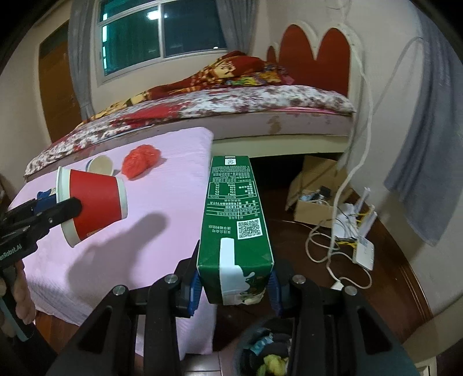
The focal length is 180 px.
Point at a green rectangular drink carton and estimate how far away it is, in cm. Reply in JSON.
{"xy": [236, 214], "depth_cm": 10.9}
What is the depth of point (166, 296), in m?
0.064
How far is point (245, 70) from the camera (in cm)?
110.0
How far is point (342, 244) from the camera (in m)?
0.654
